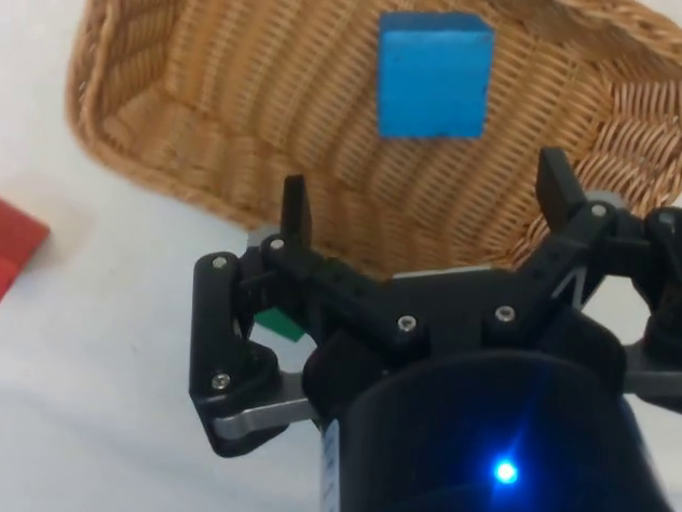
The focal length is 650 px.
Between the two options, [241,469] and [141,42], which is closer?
[141,42]

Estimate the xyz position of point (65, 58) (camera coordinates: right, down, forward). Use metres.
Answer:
(-0.153, -0.109, 0.370)

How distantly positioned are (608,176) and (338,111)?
156mm

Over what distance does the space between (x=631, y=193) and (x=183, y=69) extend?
25.3 cm

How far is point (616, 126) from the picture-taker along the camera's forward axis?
37.1cm

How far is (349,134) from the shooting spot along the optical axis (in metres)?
0.380

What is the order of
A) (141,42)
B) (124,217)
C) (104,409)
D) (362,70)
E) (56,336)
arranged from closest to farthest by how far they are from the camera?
1. (141,42)
2. (362,70)
3. (124,217)
4. (56,336)
5. (104,409)

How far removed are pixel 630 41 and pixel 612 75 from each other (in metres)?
0.051

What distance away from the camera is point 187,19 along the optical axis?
348 millimetres

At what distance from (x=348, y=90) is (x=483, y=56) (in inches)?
3.46

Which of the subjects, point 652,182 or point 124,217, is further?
point 124,217

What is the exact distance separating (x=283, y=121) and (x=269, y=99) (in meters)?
0.014

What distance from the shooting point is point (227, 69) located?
1.185 ft

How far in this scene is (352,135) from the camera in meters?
0.380

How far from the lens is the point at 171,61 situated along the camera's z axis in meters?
0.359

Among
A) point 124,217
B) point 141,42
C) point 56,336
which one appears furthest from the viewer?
point 56,336

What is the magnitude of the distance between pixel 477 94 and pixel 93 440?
42.3 cm

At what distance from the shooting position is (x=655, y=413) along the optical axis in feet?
1.684

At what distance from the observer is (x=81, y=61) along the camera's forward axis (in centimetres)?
30.7

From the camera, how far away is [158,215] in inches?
16.70

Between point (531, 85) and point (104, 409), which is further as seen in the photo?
point (104, 409)

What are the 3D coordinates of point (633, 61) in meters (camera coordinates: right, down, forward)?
(0.149, -0.099, 0.338)

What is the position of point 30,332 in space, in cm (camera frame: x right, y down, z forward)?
(-22.5, 5.5, 48.0)
